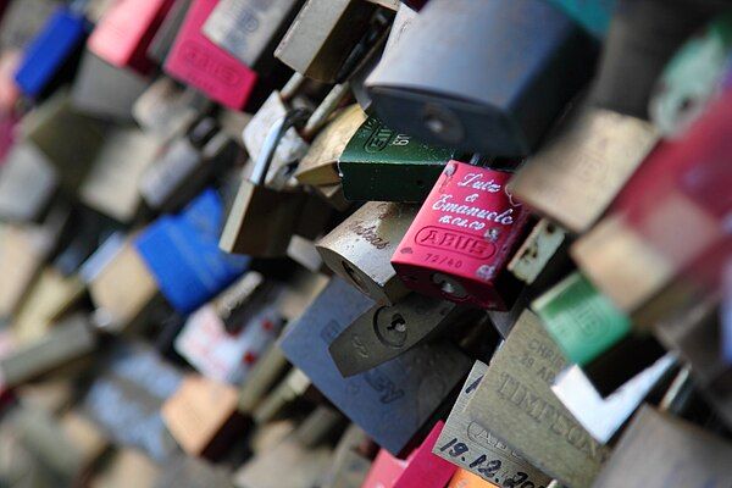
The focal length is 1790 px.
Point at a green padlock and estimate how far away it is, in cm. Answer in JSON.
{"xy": [388, 165], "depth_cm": 63.8}
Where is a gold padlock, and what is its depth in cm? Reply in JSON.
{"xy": [370, 249], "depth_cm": 64.4}
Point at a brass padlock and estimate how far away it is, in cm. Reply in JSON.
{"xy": [264, 204], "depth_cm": 74.3}
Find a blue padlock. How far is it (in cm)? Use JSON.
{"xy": [190, 254], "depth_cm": 91.6}
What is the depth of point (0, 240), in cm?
118.8
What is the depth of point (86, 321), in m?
1.042
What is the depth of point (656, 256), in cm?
48.2
